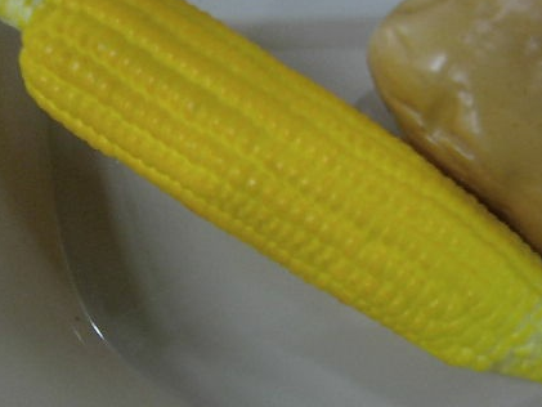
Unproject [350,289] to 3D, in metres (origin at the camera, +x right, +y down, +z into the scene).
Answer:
(0.020, 0.022, 0.149)

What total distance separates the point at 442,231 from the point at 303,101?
0.048 m

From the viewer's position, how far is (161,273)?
0.632 ft

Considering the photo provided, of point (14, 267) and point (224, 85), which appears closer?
point (224, 85)

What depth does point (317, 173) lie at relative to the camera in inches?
5.71

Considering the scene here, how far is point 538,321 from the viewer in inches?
5.56

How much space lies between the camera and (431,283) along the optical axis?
0.465 feet

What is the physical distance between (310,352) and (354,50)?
10.2 cm

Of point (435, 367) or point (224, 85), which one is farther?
point (435, 367)

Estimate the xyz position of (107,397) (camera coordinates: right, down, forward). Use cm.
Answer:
(-4.5, 5.4, 16.8)

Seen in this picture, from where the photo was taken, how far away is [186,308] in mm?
189

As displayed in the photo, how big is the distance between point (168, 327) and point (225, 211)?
5.4cm

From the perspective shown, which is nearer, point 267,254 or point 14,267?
point 267,254

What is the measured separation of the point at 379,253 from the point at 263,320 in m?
0.056

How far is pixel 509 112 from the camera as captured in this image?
5.59 inches

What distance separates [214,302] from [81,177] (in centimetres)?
6.1

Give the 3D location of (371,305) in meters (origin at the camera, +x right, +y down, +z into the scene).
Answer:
(0.025, 0.026, 0.149)

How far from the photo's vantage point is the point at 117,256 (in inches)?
7.70

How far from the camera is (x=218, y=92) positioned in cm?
15.1

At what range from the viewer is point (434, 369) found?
172 mm

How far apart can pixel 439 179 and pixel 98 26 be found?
9.4cm
